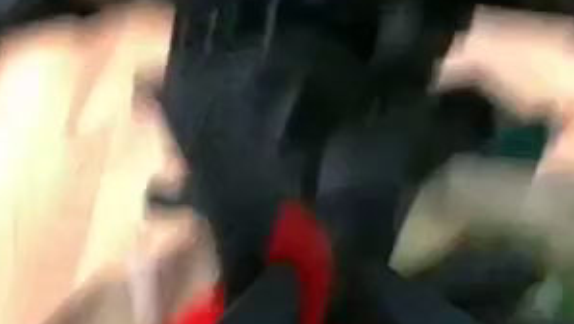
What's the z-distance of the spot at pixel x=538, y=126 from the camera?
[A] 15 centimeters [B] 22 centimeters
[B]
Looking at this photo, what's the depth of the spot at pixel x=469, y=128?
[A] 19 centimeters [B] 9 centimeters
[A]
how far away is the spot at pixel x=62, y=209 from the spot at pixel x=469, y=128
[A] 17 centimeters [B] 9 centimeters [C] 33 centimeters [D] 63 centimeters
[C]
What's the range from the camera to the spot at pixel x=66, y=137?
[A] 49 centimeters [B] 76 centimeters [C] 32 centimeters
[A]
